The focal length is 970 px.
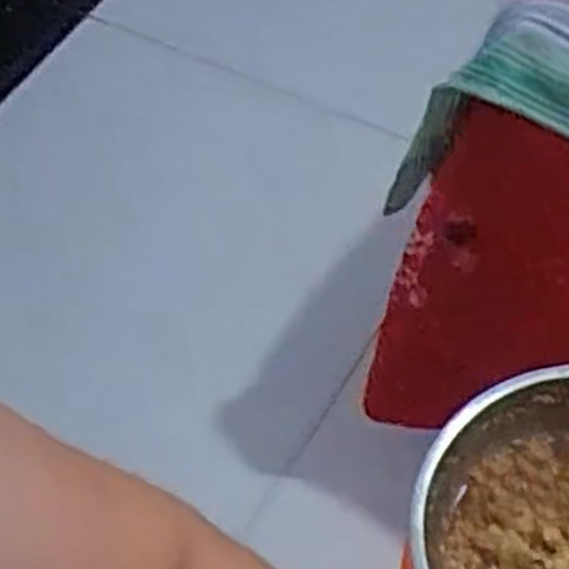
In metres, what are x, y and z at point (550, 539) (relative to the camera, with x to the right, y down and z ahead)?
(0.170, 0.163, 0.591)

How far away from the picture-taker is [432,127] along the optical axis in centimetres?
73.8

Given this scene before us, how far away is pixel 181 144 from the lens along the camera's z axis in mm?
1050

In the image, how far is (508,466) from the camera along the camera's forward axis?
0.64 m

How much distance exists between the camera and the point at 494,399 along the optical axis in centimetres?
61.7

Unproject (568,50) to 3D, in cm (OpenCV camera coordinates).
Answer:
(18.8, -15.4, 64.5)

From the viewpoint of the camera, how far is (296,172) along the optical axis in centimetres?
100.8

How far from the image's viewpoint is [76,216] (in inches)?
41.49

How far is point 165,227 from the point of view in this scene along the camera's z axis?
1.04m

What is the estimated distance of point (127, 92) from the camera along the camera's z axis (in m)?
1.10

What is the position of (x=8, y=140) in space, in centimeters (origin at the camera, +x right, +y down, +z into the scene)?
(-27.3, -13.9, 105.8)

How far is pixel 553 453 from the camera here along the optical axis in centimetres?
64.4
